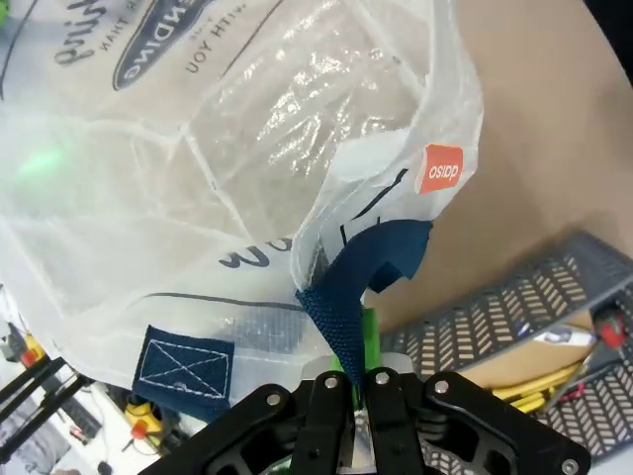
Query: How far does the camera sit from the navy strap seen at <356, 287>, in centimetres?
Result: Roughly 13.2 centimetres from the viewpoint.
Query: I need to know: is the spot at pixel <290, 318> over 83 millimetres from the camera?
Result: Yep.
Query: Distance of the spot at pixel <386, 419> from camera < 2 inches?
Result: Nope.
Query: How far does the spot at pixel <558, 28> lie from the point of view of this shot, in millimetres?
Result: It's 250 millimetres away.
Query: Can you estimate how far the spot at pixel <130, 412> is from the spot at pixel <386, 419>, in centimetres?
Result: They're about 88.7 centimetres apart.
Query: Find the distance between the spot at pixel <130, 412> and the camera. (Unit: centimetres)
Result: It's roughly 73.5 centimetres from the lens.
